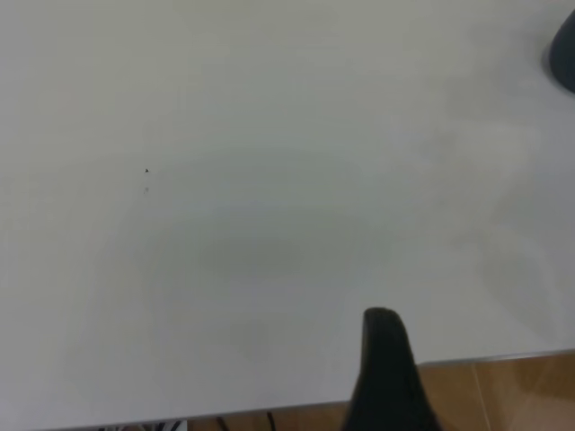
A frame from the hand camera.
Along the viewing axis, the surface at <429, 20> lies beyond the surface at <139, 285> by 14.2 centimeters.
The camera's distance to the surface at <482, 25> comes out to 63.6 centimeters.
The depth of the surface at <431, 222> is 52.9 centimeters.
distance from the surface at <238, 179> to the surface at <429, 20> is roughly 29.9 centimeters
Of the surface at <437, 115> and the surface at <411, 292>, the one farther from the camera is the surface at <437, 115>.
The distance from the camera to the surface at <238, 179> is 54.5 centimeters.
